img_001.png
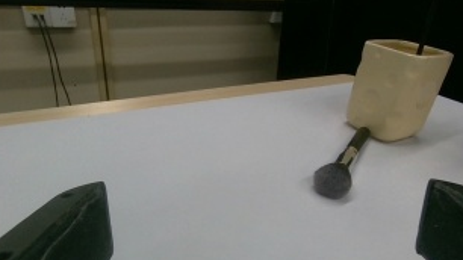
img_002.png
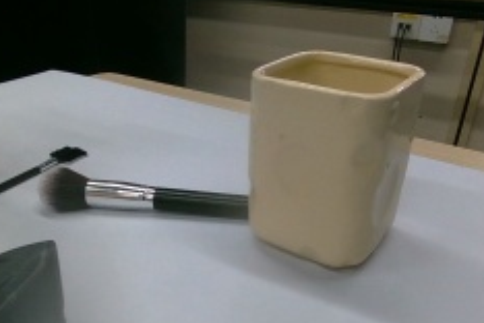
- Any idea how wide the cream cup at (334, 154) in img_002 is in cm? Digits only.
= 9.3
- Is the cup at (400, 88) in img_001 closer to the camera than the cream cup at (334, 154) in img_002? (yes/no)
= no
